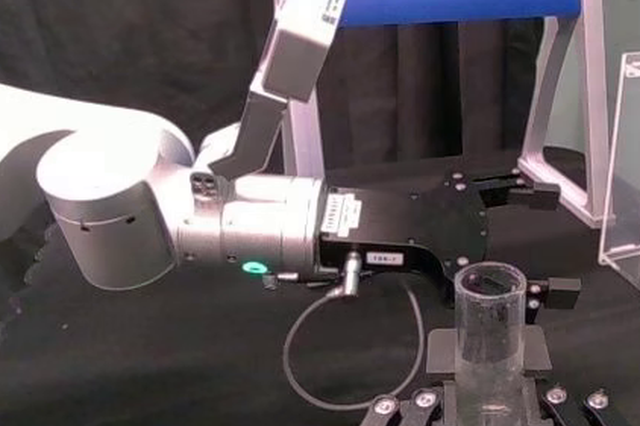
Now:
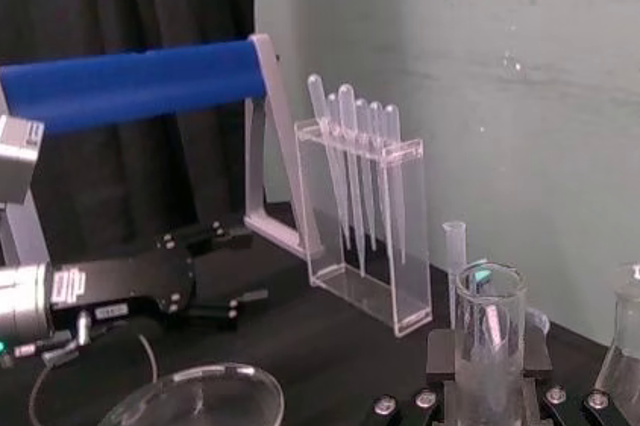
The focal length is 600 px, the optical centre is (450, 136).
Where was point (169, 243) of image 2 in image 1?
[458, 184]
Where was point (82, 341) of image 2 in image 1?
[349, 291]
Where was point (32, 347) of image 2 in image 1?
[295, 275]
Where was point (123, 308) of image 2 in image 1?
[398, 258]
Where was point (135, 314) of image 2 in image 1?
[410, 267]
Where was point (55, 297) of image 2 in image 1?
[326, 226]
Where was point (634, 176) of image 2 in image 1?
out of view
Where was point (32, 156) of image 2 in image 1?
[325, 41]
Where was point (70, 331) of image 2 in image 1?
[336, 270]
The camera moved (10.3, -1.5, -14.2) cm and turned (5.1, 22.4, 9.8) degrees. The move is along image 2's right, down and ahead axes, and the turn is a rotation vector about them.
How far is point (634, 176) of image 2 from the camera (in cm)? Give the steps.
Same point in image 1: out of view, so can't triangulate
Estimated depth ≈ 79.3 cm
